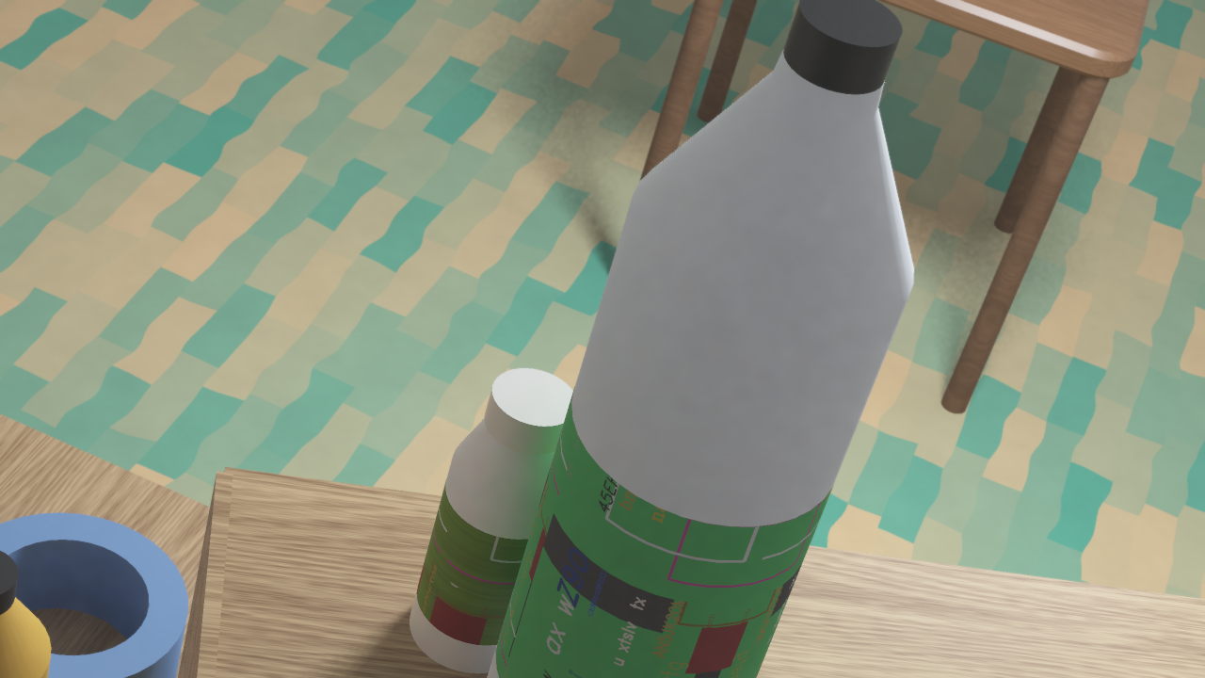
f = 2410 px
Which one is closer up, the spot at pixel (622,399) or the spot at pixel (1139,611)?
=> the spot at pixel (622,399)
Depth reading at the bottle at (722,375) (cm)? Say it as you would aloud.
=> seventy centimetres
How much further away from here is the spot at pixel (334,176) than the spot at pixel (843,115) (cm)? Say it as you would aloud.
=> one hundred ninety-six centimetres
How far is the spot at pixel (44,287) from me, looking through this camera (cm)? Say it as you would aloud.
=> two hundred thirty-eight centimetres
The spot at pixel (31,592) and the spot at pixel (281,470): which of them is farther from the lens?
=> the spot at pixel (281,470)
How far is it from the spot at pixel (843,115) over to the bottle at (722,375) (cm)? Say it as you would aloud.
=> eight centimetres
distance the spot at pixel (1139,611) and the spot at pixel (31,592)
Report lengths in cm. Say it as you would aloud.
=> fifty-four centimetres
